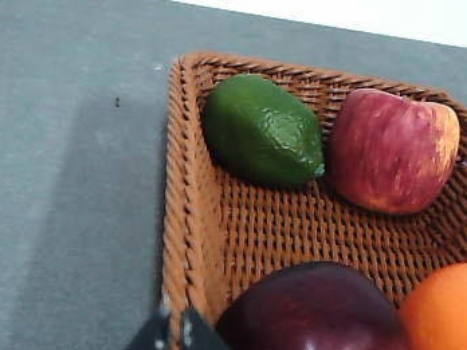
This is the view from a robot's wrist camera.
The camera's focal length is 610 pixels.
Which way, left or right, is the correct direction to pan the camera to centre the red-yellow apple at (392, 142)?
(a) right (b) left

a

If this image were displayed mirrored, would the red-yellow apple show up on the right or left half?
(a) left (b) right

a

